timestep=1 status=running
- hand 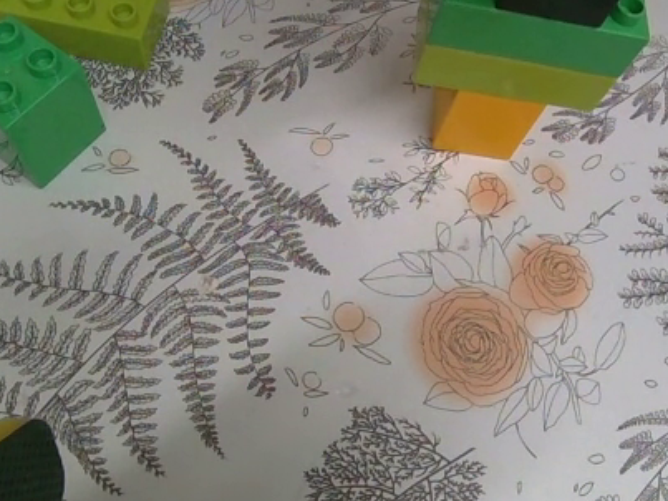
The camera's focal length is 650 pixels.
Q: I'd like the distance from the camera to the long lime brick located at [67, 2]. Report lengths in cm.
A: About 22.9 centimetres from the camera.
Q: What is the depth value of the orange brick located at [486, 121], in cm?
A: Maybe 22.7 centimetres.
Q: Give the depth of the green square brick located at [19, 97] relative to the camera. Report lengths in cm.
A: Maybe 19.4 centimetres.
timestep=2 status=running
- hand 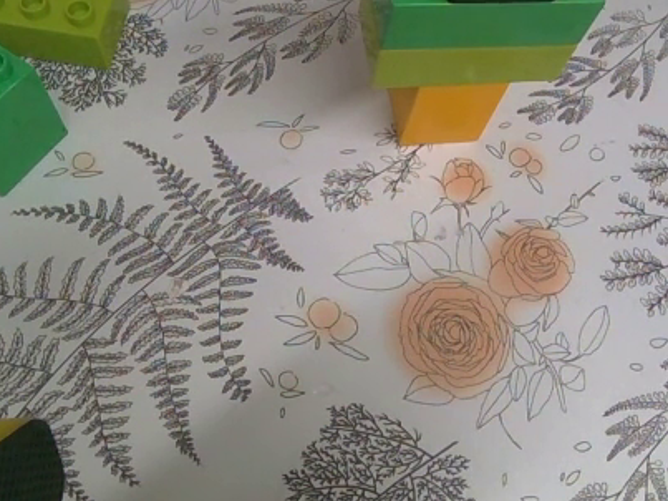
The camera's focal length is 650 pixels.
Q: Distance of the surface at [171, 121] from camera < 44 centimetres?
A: yes
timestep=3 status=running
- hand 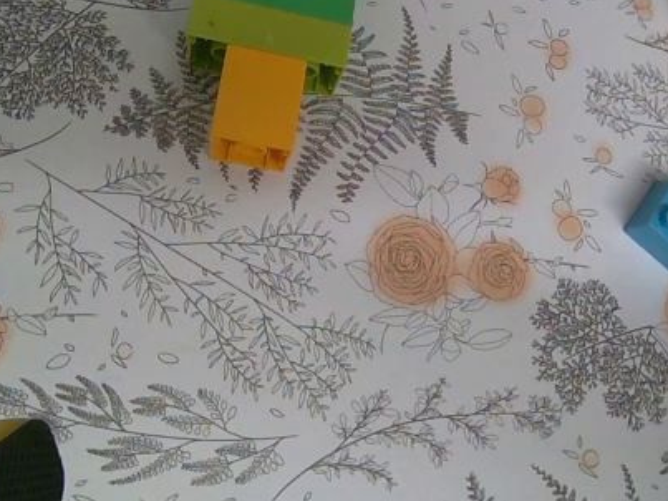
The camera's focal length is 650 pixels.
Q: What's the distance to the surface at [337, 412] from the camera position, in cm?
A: 26.4 centimetres or so.
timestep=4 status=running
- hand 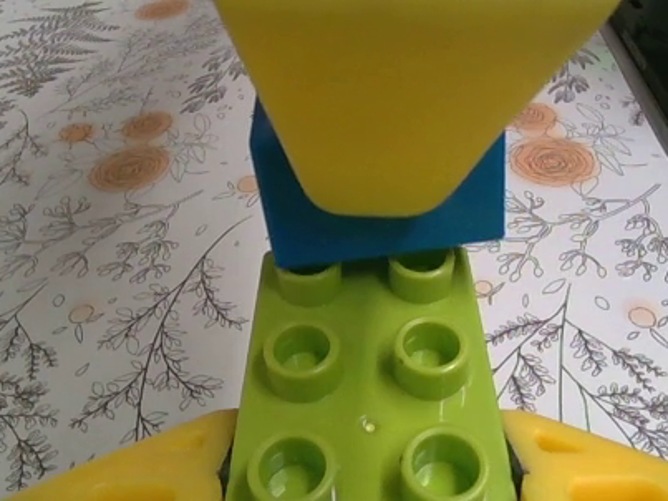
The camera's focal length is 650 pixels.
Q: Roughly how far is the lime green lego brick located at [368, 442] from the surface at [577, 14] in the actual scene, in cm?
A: I'd say 4.9 centimetres.
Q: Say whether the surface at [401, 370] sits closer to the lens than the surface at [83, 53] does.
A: yes
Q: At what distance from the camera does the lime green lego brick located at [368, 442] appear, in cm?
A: The camera is 7.4 centimetres from the lime green lego brick located at [368, 442].
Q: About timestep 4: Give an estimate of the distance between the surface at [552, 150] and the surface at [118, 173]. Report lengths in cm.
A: It's about 21.0 centimetres.
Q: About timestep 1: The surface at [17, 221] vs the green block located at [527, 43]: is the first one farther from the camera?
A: yes
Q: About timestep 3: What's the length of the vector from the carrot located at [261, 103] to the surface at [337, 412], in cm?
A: Around 12.6 centimetres, point to point.
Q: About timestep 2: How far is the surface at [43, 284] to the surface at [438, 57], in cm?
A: Looks like 14.4 centimetres.
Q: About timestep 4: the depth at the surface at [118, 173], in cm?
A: The camera is 31.9 centimetres from the surface at [118, 173].
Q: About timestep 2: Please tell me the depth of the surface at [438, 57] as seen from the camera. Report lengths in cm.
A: About 18.9 centimetres.
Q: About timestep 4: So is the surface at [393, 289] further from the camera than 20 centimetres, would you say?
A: no
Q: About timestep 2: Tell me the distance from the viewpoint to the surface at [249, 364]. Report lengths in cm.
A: Looks like 20.8 centimetres.
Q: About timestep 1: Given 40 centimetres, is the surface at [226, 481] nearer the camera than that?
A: yes
